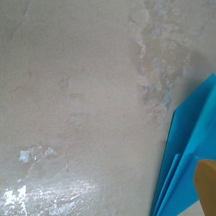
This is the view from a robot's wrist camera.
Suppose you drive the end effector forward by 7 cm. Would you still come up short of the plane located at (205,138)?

yes

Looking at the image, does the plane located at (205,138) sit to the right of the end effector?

yes

